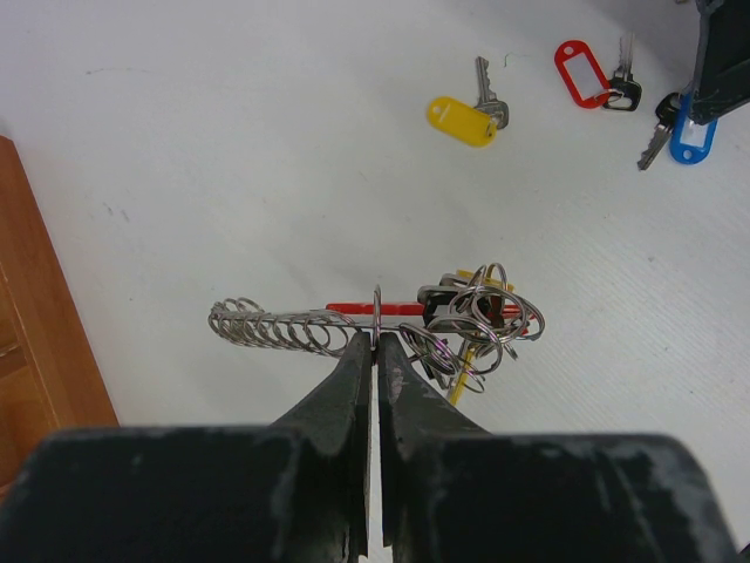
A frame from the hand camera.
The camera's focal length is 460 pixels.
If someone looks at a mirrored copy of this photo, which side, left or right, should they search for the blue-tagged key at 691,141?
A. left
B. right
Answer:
A
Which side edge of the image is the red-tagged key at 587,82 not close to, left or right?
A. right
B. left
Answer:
B
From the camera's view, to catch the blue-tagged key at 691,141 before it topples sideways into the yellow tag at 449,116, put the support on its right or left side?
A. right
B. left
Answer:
B
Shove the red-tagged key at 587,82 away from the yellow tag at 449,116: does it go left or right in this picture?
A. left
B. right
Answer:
B
